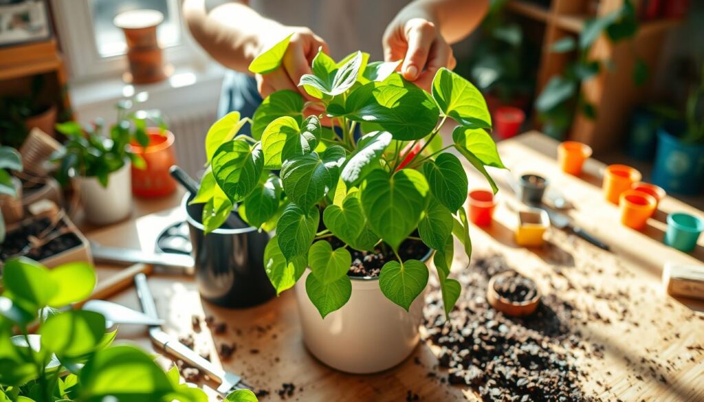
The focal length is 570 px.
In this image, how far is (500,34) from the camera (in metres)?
2.49

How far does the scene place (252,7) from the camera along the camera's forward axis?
61.1 inches

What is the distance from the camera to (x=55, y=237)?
1100 mm

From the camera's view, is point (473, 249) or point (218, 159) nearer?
point (218, 159)

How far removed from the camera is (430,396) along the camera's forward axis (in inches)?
33.0

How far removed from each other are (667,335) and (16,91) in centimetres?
169

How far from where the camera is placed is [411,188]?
1.86 ft

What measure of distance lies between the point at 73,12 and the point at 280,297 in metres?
1.51

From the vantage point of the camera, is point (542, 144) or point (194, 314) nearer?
point (194, 314)

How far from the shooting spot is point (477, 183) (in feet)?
4.39

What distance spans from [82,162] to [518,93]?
78.5 inches

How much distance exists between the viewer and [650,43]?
2.37 m

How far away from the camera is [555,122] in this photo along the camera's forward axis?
7.95 feet

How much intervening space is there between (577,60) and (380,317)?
2.13 metres

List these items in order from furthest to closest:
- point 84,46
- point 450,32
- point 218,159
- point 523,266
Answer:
1. point 84,46
2. point 450,32
3. point 523,266
4. point 218,159

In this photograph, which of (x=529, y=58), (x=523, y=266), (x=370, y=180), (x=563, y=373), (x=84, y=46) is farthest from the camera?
(x=529, y=58)

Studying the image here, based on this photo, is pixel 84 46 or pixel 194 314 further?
pixel 84 46

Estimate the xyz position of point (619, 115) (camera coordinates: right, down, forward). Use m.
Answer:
(1.15, -0.36, 2.46)

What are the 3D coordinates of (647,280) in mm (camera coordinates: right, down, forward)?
(553, 149, 1075)

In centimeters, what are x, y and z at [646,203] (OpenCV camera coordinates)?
(63, 0, 123)

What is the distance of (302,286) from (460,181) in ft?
1.02

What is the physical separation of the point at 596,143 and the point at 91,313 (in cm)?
239

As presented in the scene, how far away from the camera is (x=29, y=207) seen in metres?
1.18
